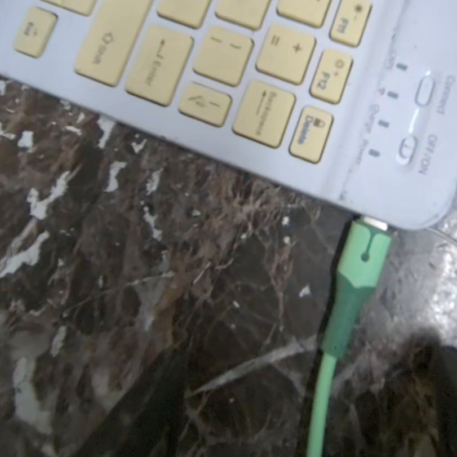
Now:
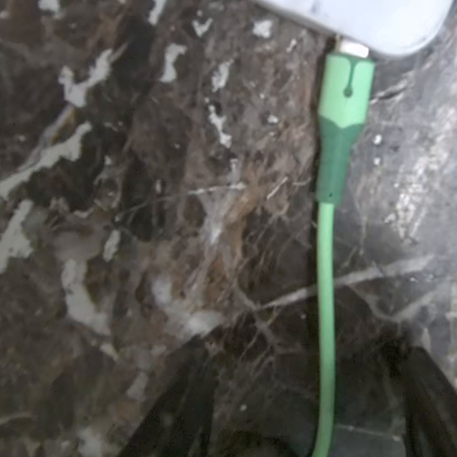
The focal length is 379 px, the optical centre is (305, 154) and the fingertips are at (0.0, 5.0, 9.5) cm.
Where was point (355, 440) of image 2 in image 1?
out of view
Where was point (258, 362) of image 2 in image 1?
[191, 455]
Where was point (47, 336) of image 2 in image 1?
out of view
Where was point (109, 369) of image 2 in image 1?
out of view
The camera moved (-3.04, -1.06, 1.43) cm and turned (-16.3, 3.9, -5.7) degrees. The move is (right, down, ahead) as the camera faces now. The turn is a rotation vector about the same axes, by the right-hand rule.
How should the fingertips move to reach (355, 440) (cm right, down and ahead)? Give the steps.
Match in image 1: out of view, so can't triangulate
Depth by eye: about 10.0 cm
Right of the camera: about 1.3 cm
Down from the camera: about 7.1 cm
Offset = (right, down, depth) - fingertips = (1.3, 7.1, 10.0) - (0.0, 5.0, 9.5) = (1.3, 2.1, 0.5) cm
Would closing now pinch that exact spot? no
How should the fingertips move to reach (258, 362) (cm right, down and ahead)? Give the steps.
Match in image 1: (191, 455)
Lens distortion: small
With the camera's turn undone = (191, 455) rotated by (16.3, -3.9, 5.7) degrees = (161, 301)
Disparity in x = 161 - 258 = -97 px
Pixels from centre = 161 - 305 = -144 px
Depth = (focal length * move right - pixels from centre * move ahead) / disparity = (379 * (-3.04) - (-144) * 1.43) / (-97) = (-1152.16 - (-205.92)) / (-97) = -946.24 / (-97) = 9.8 cm
Right of the camera: about -1.2 cm
Down from the camera: about 5.0 cm
Offset = (right, down, depth) - fingertips = (-1.2, 5.0, 9.8) - (0.0, 5.0, 9.5) = (-1.2, 0.0, 0.3) cm
Would closing now pinch that exact spot? yes
